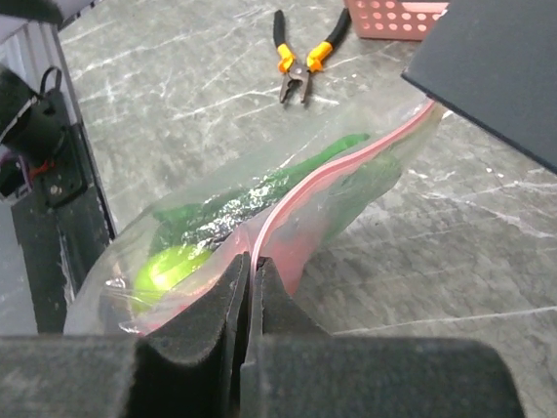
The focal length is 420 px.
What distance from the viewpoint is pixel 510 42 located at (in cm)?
13.9

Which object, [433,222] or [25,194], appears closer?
[433,222]

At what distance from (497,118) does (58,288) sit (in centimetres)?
48.6

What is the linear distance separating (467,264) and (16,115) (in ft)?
1.653

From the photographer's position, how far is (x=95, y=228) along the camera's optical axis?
1.638 ft

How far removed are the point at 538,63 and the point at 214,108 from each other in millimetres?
416

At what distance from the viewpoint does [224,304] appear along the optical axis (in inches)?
3.83

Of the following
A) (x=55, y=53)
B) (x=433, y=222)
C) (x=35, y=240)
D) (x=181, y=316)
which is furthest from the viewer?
(x=55, y=53)

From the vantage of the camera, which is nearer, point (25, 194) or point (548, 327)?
point (548, 327)

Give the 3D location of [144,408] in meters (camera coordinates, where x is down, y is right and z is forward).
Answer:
(0.017, -0.011, 0.035)

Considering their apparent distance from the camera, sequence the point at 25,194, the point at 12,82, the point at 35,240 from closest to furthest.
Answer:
the point at 12,82 < the point at 35,240 < the point at 25,194

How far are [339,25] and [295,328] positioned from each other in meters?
0.468

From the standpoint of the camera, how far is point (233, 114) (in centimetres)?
49.8

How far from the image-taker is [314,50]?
47.7cm

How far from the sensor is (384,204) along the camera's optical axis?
399 mm

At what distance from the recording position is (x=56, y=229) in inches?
20.22

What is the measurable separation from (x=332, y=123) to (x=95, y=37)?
1.420 feet

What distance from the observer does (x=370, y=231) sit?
1.291 ft

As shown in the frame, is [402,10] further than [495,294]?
Yes

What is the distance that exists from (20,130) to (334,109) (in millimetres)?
376

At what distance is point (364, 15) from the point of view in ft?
1.445

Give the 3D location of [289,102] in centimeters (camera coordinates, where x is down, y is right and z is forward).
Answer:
(-12.0, 1.2, 47.9)

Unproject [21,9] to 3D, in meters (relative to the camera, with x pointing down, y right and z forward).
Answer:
(-0.137, -0.176, 0.285)
